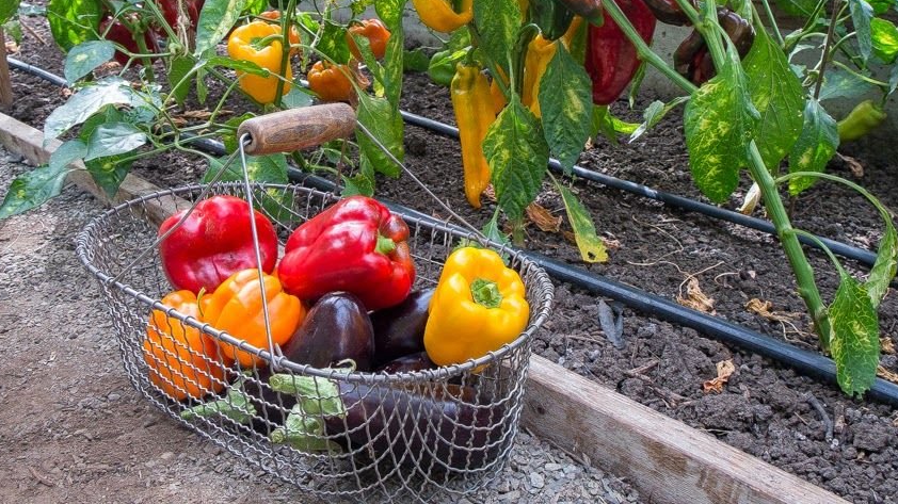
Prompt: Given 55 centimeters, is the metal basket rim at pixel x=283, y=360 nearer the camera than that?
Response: no

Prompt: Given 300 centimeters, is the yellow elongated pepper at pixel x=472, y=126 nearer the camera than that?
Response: yes

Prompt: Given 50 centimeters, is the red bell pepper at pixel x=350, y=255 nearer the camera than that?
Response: no

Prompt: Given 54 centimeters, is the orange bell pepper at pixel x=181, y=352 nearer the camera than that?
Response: no

